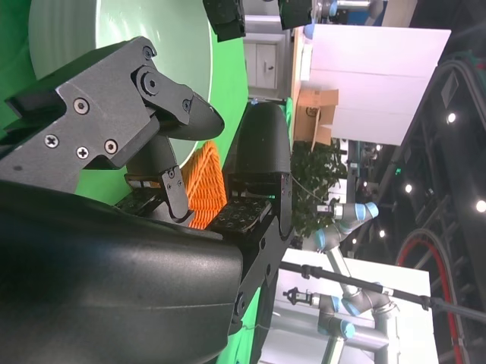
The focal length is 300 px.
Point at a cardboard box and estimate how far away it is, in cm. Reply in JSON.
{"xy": [316, 104], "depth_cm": 256.5}
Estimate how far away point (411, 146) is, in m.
5.913
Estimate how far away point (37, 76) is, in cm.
22.0
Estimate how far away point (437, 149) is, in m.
5.410
